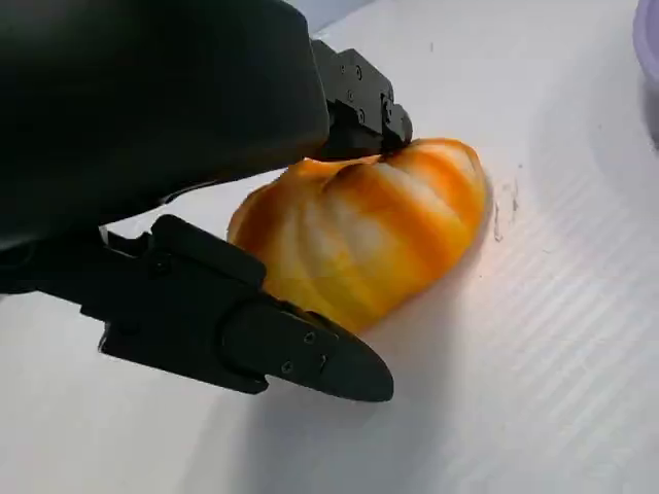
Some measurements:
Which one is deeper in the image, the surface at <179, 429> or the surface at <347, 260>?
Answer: It's the surface at <179, 429>.
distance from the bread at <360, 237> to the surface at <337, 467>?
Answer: It comes to 7.3 cm.
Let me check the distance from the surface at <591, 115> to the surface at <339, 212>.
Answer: About 10.7 cm apart.
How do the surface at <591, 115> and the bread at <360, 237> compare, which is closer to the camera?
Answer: That's the bread at <360, 237>.
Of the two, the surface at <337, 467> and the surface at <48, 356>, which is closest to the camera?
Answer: The surface at <337, 467>, I think.
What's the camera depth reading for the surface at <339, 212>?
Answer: It's 13.1 cm away.
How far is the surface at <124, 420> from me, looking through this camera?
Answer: Estimated at 20.3 cm.
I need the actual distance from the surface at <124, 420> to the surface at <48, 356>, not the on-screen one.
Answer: roughly 14.7 cm
